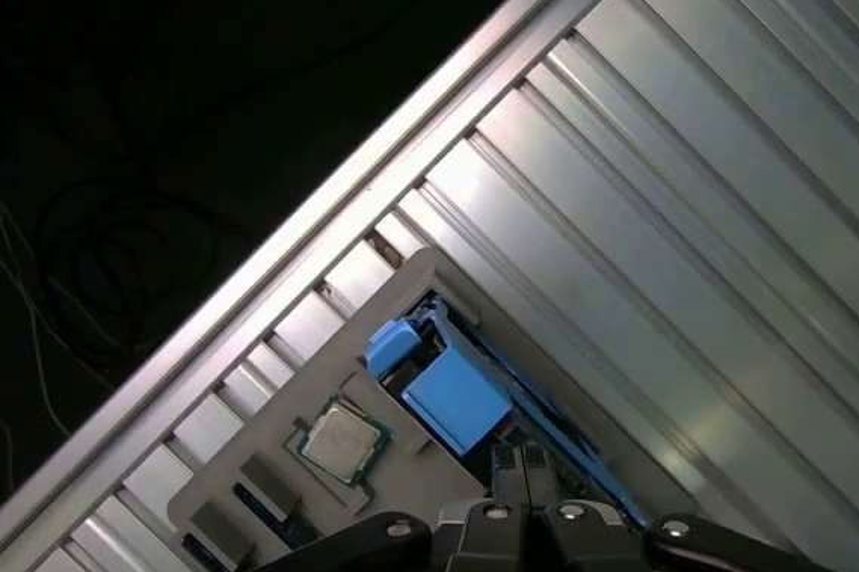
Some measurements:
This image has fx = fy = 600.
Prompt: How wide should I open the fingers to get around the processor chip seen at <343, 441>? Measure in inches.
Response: 1.4 inches.

